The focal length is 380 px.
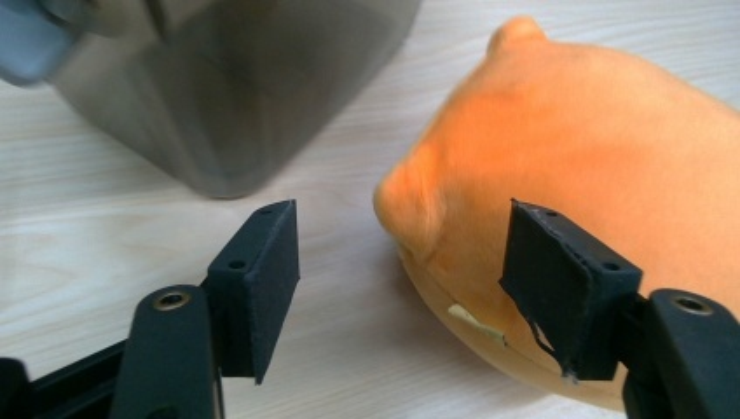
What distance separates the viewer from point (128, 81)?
12.6 cm

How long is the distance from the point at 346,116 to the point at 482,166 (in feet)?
0.42

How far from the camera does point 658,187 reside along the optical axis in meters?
0.11

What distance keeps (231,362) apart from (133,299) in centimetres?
11.7

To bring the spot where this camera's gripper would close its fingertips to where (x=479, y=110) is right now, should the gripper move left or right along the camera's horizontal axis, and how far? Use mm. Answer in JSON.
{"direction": "right", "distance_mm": 28}

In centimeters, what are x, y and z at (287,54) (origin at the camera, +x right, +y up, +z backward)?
(-3.1, 5.7, -14.0)

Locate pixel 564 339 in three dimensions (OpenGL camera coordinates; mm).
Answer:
(38, -26, -74)

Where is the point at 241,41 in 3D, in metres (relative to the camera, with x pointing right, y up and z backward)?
(-0.039, 0.052, -0.115)

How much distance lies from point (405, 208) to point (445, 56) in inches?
7.65

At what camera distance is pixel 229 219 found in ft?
0.61

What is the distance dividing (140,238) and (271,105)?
0.09m

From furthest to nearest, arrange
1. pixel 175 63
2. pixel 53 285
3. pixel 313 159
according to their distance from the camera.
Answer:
pixel 313 159
pixel 53 285
pixel 175 63

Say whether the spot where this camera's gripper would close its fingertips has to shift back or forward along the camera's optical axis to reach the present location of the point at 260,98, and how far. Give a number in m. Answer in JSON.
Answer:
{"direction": "forward", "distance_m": 0.031}

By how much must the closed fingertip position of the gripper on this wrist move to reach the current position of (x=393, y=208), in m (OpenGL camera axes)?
(-0.002, 0.008, -0.007)

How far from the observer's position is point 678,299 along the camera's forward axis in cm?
6.5

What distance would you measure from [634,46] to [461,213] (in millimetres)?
313

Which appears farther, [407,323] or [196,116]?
[407,323]

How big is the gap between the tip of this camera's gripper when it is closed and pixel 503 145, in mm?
46

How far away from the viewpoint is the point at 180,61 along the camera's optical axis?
11.0cm

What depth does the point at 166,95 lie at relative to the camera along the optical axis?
0.12 meters

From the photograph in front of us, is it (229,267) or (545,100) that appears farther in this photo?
(545,100)

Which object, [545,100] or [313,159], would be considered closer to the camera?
[545,100]

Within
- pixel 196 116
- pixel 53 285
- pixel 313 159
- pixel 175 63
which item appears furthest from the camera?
pixel 313 159

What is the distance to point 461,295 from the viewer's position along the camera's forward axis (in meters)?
0.11

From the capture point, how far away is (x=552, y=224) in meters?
0.08

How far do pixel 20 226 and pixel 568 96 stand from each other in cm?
23.3

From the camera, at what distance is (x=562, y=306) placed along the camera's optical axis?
75 mm
